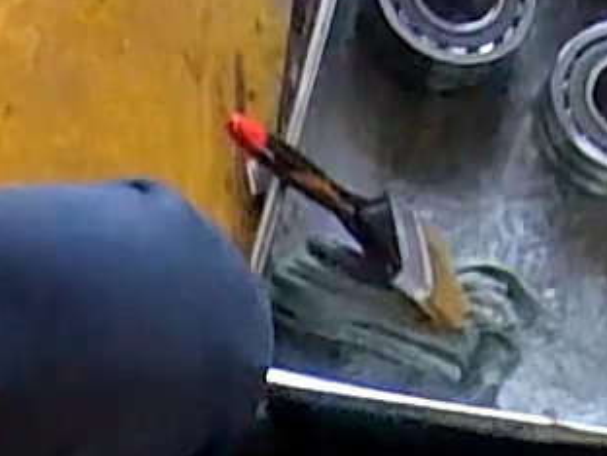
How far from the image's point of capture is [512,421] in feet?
1.961

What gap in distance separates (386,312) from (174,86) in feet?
0.928

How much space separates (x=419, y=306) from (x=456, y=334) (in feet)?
0.119

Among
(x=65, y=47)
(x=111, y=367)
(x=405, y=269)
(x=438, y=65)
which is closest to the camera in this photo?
(x=111, y=367)

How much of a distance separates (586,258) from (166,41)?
0.379 metres

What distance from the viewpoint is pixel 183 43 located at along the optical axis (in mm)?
890

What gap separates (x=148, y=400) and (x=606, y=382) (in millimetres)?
432

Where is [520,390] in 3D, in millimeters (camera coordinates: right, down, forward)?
(140, 105, 697)

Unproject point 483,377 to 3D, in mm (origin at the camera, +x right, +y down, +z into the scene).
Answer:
(115, 95, 694)

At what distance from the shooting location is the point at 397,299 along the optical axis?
67.4cm

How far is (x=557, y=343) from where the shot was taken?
2.340ft

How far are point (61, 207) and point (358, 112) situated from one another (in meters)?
0.473

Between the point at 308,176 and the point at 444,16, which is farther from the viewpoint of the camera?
the point at 444,16

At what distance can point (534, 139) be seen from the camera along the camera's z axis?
0.770 m

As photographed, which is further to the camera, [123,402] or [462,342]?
[462,342]

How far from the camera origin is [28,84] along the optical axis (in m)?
0.876

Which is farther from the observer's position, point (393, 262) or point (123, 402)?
point (393, 262)

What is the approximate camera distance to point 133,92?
86.0 centimetres

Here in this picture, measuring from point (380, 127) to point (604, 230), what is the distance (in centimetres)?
18.0

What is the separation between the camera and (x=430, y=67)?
744mm

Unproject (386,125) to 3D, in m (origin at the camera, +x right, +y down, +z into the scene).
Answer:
(0.061, -0.075, 0.809)

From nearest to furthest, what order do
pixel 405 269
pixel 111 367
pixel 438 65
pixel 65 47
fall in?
pixel 111 367 → pixel 405 269 → pixel 438 65 → pixel 65 47

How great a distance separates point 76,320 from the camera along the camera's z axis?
0.346 m
